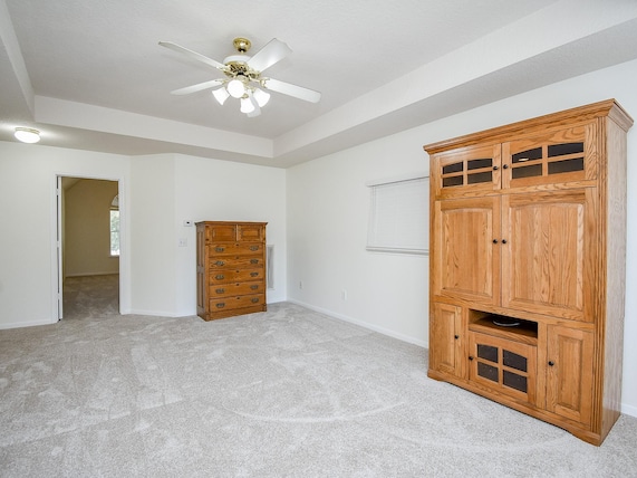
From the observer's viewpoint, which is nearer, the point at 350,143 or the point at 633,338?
the point at 633,338

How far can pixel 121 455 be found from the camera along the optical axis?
1799 millimetres

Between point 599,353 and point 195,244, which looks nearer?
point 599,353

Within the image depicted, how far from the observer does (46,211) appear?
172 inches

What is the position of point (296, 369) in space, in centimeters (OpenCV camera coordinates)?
(-20, 116, 297)

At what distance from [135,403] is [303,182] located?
3.89 meters

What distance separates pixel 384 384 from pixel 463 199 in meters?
1.60

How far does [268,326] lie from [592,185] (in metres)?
3.55

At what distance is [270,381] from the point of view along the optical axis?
2.73 meters

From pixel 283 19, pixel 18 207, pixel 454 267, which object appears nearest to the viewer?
pixel 283 19

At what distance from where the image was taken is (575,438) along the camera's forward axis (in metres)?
2.00

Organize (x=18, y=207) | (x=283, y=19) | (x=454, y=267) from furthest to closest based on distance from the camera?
(x=18, y=207) → (x=454, y=267) → (x=283, y=19)

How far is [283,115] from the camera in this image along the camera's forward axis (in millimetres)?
4008

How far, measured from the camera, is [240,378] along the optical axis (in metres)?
2.79

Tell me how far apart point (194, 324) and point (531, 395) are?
3774 mm

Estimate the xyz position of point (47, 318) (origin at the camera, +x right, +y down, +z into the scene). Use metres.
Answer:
(-3.66, 1.08, 4.40)

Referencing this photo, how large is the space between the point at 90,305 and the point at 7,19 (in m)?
4.62

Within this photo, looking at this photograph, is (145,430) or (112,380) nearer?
(145,430)

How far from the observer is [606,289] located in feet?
6.39

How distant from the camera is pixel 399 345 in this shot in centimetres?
360

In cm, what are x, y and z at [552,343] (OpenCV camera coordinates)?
(148, 66, 212)

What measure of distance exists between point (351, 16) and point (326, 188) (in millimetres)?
2860

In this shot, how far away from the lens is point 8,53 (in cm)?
216
